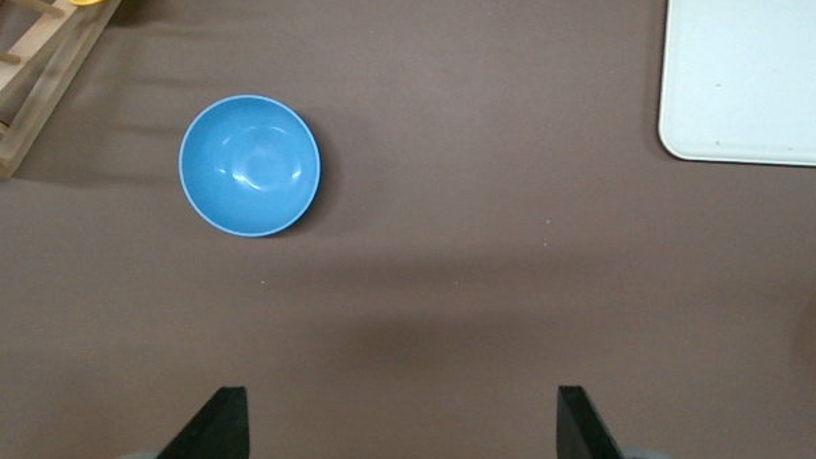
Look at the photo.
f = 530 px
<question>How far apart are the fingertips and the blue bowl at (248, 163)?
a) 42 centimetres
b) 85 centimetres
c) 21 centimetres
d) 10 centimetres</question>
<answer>a)</answer>
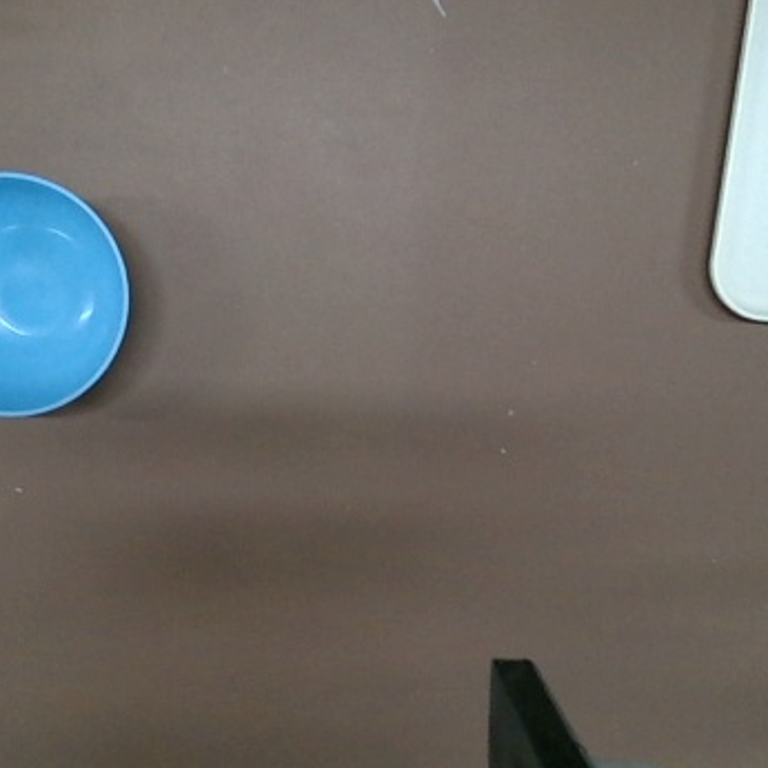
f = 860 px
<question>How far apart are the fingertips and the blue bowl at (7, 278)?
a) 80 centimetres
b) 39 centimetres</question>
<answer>b)</answer>
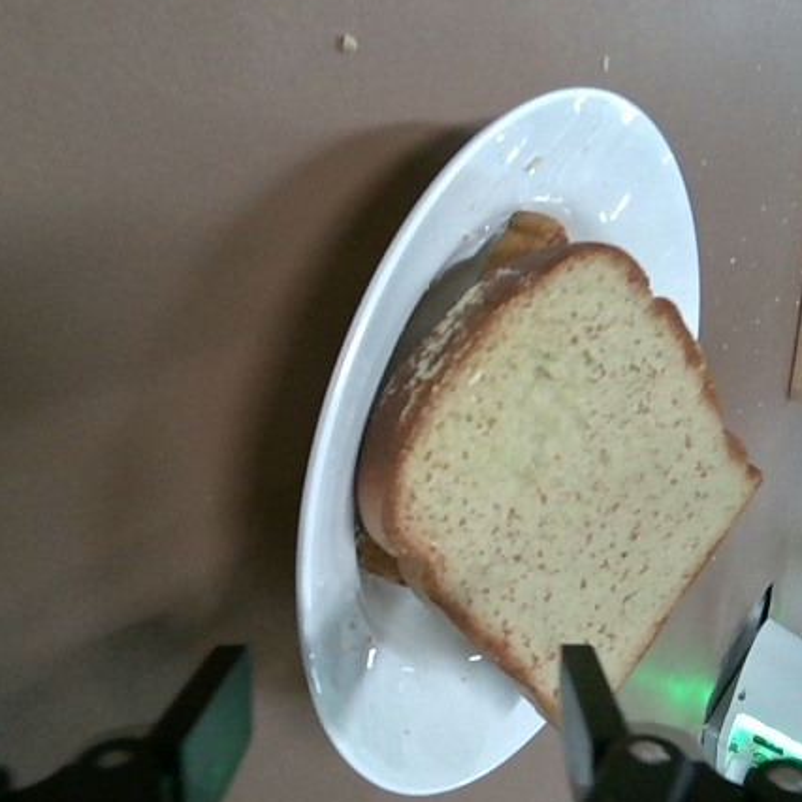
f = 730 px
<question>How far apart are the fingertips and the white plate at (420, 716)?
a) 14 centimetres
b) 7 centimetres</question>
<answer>b)</answer>
